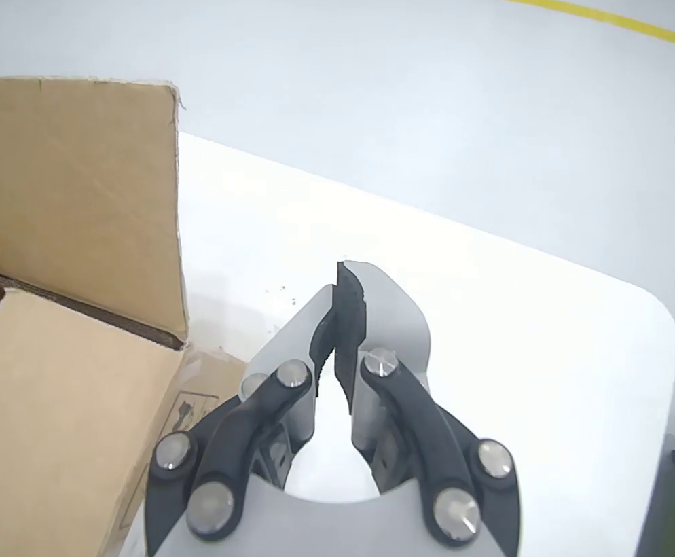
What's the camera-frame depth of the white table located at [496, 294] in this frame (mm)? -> 319 millimeters
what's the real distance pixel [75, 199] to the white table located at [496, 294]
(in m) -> 0.332 meters
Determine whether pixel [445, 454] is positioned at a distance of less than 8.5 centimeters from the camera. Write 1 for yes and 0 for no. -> 1
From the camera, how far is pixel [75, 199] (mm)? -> 157 millimeters
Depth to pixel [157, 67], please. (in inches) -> 61.1 inches
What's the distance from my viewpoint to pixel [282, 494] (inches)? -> 2.4 inches
